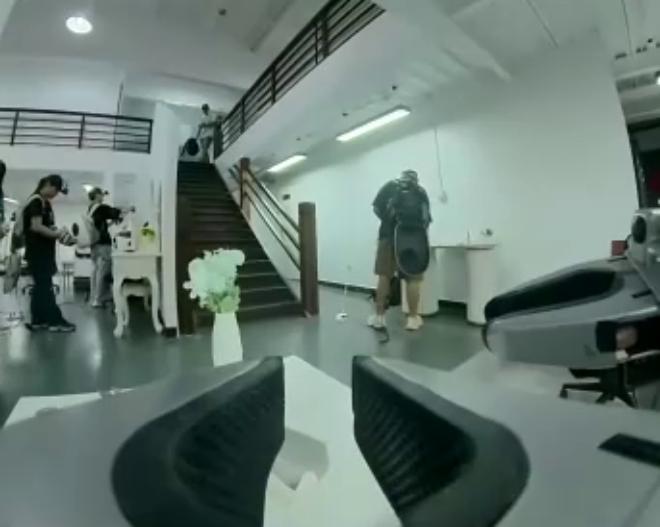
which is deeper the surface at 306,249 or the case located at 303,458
The surface at 306,249 is the more distant one.
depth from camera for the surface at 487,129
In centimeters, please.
It's roughly 257.7 centimeters from the lens.
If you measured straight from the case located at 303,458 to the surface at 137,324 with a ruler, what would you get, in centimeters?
Estimated: 290.6 centimeters.
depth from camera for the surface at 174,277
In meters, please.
Somewhere near 2.424 meters.
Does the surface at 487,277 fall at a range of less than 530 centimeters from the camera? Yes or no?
yes
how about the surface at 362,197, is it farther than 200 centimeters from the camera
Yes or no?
yes
